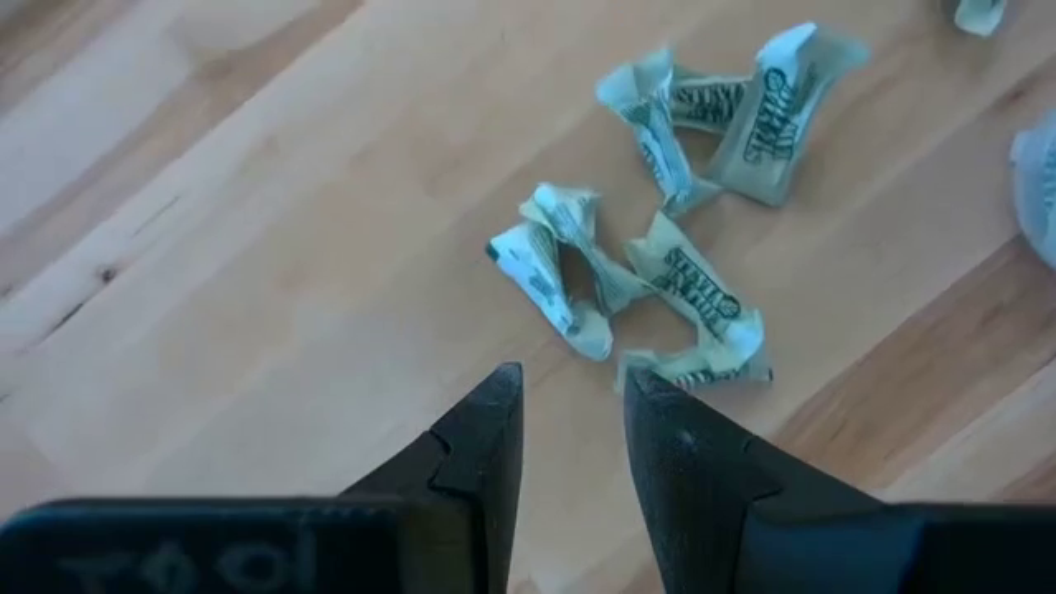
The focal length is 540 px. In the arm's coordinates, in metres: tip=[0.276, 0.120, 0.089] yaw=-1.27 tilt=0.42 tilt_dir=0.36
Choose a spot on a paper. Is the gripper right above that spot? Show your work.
Paper: at (809, 56)
Going straight down, the gripper lands at: (565, 370)
Error right in the image: about 0.077 m
Error up in the image: about 0.102 m
Image right, in the arm's axes = (cos(yaw), sin(yaw)) = (cos(-1.27), sin(-1.27)) = (0.296, -0.955)
Image up, in the arm's axes = (-sin(yaw), cos(yaw)) = (0.955, 0.296)
Move = error right * image right + error up * image up = 0.077 * (0.296, -0.955) + 0.102 * (0.955, 0.296) = (0.120, -0.043) m
New position = tip + move = (0.276, 0.120) + (0.120, -0.043) = (0.396, 0.077) m
Length of the move = sqrt(0.120^2 + (-0.043)^2) = 0.127 m
Lined up (within 0.02 m)? 0.127 >= 0.02, so no
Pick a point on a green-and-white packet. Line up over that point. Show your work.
Green-and-white packet: at (632, 91)
Going straight down, the gripper lands at: (565, 370)
Error right in the image: about 0.022 m
Error up in the image: about 0.096 m
Image right, in the arm's axes = (cos(yaw), sin(yaw)) = (cos(-1.27), sin(-1.27)) = (0.296, -0.955)
Image up, in the arm's axes = (-sin(yaw), cos(yaw)) = (0.955, 0.296)
Move = error right * image right + error up * image up = 0.022 * (0.296, -0.955) + 0.096 * (0.955, 0.296) = (0.098, 0.007) m
New position = tip + move = (0.276, 0.120) + (0.098, 0.007) = (0.374, 0.127) m
Length of the move = sqrt(0.098^2 + 0.007^2) = 0.098 m
Lined up to begin with (within 0.02 m)? 0.098 >= 0.02, so no
